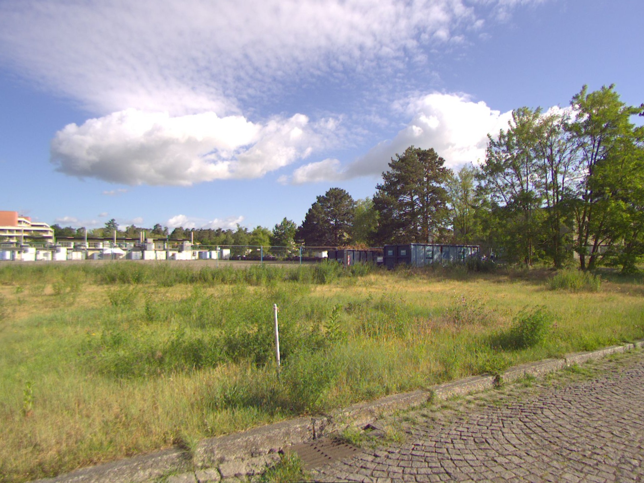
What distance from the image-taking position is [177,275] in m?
16.2

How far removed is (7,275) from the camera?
17.9 metres

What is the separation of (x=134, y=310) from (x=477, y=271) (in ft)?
56.5

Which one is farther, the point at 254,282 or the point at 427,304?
the point at 254,282

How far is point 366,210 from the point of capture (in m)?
76.3

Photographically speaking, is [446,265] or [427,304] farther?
[446,265]

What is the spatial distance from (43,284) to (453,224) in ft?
175

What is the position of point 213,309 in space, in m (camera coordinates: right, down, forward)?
(-2.13, 1.28, 7.80)

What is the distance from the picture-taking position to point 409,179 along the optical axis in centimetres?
6472

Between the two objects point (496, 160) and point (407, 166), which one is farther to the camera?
point (407, 166)

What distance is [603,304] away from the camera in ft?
30.3

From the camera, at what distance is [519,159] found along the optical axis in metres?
23.6

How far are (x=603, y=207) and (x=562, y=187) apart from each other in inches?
159

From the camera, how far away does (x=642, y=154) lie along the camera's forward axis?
19.4 meters

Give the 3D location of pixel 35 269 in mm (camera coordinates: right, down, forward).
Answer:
(-13160, 1221, 18388)

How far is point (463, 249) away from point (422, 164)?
142 feet

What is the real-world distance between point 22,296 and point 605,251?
82.6ft

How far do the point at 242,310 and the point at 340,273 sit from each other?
35.4ft

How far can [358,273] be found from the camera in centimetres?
1728

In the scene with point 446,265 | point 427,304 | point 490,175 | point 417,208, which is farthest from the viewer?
point 417,208

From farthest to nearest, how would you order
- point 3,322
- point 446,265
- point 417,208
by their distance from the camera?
point 417,208 → point 446,265 → point 3,322

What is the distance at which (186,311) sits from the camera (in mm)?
8631

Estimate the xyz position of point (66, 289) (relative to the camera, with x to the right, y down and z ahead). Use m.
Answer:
(-8.42, 1.51, 13.18)
